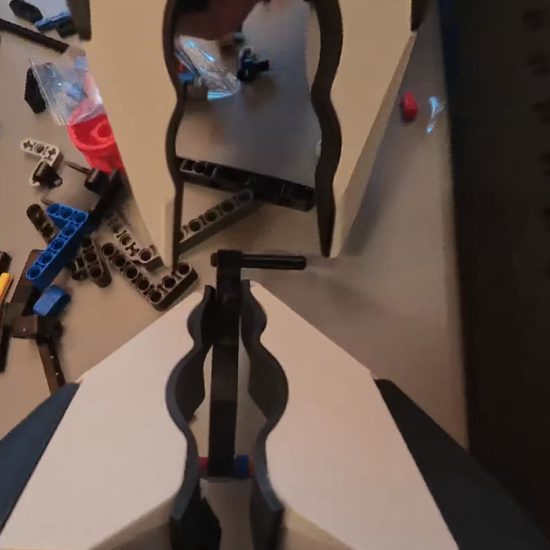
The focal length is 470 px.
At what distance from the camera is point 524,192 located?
17.7cm

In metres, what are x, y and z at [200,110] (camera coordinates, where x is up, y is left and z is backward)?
(0.075, 0.038, -0.233)

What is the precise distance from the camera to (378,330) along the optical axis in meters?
0.179

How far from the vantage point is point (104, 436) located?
76 mm

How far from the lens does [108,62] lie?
125 mm

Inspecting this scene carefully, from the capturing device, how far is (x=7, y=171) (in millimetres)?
232

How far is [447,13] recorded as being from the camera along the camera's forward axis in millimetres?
233

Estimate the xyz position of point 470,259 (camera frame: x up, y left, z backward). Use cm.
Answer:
(0.3, -6.8, -17.9)

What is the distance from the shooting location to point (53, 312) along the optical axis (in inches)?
7.47

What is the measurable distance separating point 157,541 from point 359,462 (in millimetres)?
35

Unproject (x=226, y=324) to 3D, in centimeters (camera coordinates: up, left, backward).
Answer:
(-1.6, 1.6, -14.0)

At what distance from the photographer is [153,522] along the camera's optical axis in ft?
0.202

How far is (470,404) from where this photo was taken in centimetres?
16.1
